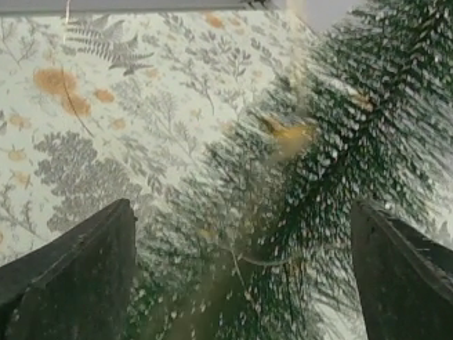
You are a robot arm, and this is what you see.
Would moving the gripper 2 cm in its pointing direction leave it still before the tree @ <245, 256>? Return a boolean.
true
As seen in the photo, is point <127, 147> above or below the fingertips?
above
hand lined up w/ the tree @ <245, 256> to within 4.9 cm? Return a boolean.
false
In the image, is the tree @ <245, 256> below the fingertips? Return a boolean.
true
